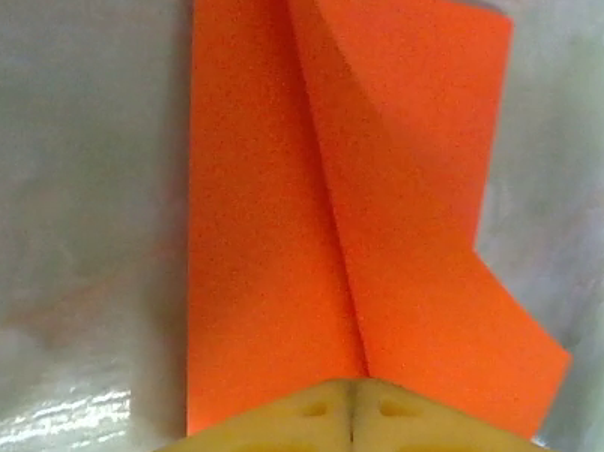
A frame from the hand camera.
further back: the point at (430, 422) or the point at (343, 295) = the point at (343, 295)
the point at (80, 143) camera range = 9.1 centimetres
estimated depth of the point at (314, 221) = 12.0 centimetres
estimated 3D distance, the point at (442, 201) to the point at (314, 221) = 4.6 centimetres
